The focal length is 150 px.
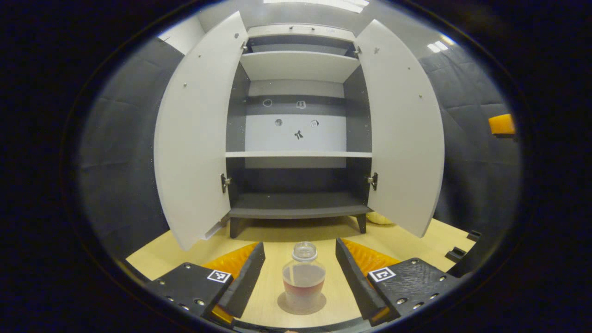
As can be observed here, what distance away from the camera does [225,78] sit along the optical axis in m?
0.365

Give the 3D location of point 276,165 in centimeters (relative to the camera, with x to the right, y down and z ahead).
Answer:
(-9.1, -1.6, 67.9)

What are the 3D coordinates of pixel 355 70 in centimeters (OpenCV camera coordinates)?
(28.6, -53.7, 51.7)

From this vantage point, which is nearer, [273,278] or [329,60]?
[273,278]

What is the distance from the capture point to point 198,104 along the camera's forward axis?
26.1cm

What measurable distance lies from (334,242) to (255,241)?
0.286 m

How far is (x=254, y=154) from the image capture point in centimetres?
41.5

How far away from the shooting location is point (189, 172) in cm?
25.2

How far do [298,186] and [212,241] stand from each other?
47.1 cm

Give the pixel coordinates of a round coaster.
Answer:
(318, 306)

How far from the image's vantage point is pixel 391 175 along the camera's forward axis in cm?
36.2

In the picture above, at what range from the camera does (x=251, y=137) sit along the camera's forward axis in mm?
711

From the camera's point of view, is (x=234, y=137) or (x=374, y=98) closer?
(x=374, y=98)

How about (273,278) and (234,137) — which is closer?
(273,278)

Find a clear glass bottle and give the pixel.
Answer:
[304,277]

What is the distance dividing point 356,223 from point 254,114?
0.778 metres

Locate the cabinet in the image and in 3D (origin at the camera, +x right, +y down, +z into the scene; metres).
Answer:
(299, 203), at (0.009, 0.146, 0.522)

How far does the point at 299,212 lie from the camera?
0.452 metres

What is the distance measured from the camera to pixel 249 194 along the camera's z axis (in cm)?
60.6

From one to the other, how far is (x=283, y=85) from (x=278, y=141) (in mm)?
365
